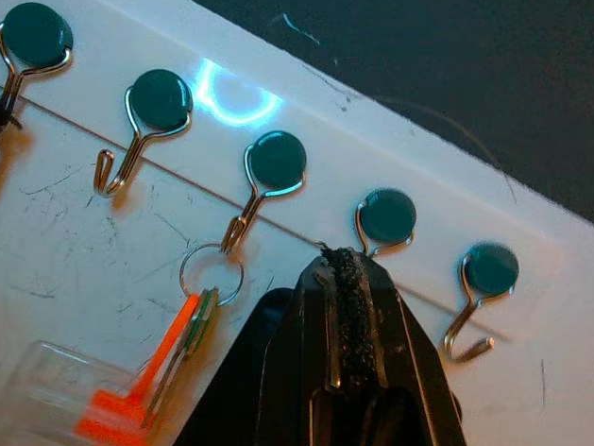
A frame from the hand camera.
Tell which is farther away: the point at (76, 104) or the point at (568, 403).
the point at (568, 403)

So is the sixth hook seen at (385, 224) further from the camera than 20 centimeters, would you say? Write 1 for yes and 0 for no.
0

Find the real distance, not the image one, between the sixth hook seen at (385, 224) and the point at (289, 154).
roughly 4.1 centimeters

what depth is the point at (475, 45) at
roughly 14.0 centimeters

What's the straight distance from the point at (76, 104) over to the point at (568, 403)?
roughly 21.1 centimeters

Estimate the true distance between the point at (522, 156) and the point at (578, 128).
roughly 2.5 centimeters

